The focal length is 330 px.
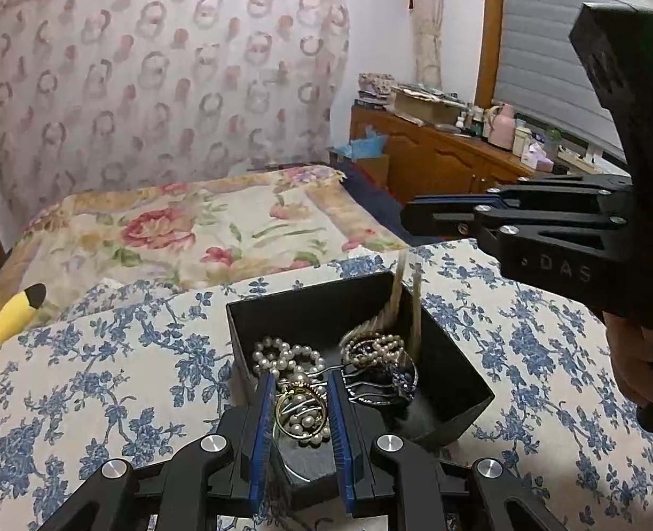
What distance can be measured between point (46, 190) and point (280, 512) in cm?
217.3

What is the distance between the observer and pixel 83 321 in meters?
0.24

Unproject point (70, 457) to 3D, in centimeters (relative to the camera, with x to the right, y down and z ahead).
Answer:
(-17.4, 12.7, 14.3)

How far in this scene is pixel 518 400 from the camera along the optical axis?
0.23m

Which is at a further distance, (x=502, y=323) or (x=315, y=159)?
(x=315, y=159)

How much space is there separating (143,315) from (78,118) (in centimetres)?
186.3

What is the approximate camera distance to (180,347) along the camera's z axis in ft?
0.79

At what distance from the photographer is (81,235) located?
0.86 m

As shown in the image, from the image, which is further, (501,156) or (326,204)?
(501,156)

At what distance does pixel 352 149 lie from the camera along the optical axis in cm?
183.2

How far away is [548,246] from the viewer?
0.09 metres

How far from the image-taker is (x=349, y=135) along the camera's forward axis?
7.399 ft

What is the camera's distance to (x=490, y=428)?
8.05 inches

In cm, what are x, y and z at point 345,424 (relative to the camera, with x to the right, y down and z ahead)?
(0.6, 4.5, 8.5)

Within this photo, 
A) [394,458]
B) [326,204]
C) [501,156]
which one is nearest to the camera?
[394,458]

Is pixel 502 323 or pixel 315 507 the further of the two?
pixel 502 323

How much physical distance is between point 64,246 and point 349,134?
1.97m

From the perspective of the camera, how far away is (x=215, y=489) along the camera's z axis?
0.190 ft

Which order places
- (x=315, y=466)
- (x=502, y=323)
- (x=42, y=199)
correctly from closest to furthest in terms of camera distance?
(x=315, y=466), (x=502, y=323), (x=42, y=199)

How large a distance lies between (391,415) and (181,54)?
79.45 inches

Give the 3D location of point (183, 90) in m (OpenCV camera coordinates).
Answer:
(-0.803, -1.047, 1.594)

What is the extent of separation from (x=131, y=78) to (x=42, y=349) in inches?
72.59

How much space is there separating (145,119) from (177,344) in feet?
6.10
